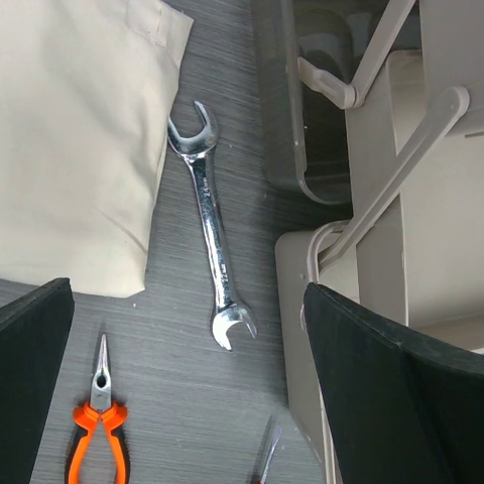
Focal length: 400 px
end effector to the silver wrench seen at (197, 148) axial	20.4 cm
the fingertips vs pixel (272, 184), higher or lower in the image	lower
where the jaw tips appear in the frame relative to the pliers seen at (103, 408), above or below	above
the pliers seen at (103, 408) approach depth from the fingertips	2.4 cm
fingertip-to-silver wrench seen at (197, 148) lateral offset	right: 0.4 cm
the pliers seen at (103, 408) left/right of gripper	left
